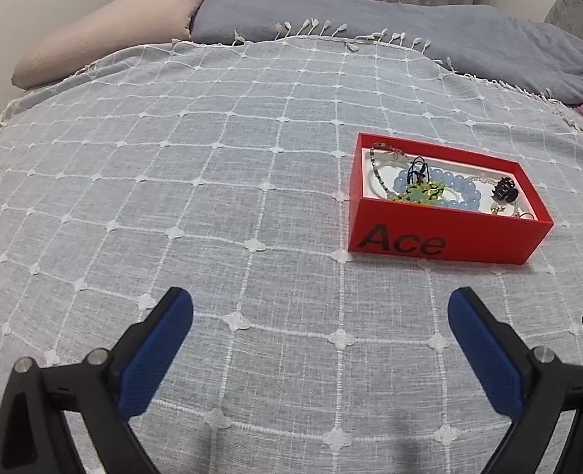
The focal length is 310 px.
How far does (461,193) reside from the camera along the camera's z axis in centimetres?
23.9

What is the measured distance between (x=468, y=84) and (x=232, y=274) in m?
0.570

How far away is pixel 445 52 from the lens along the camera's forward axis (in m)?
0.566

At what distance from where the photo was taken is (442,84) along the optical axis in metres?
0.513

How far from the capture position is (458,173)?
26.2 cm

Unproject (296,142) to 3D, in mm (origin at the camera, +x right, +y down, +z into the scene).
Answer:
(5, -110, 349)

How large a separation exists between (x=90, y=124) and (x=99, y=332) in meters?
0.366

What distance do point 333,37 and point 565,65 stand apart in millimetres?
841

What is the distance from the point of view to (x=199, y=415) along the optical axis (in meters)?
0.163

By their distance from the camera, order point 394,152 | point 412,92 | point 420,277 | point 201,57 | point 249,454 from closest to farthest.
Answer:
point 249,454
point 420,277
point 394,152
point 412,92
point 201,57

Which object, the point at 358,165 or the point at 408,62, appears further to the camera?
the point at 408,62

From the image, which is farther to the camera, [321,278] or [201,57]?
[201,57]

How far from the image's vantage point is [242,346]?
0.195 m

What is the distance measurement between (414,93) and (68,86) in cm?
73.0

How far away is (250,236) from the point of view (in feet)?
0.850

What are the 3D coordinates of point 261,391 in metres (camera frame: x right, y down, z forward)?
(-0.020, 0.098, 0.176)

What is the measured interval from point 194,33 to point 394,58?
20.37 inches

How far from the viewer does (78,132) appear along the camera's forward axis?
38.0 cm

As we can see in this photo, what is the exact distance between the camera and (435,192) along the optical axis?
0.224 metres

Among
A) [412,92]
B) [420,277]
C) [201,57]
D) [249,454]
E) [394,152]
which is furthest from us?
[201,57]

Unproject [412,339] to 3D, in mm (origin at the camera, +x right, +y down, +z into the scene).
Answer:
(84, 75, 198)

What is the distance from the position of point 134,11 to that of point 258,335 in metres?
0.860

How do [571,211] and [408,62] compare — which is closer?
[571,211]
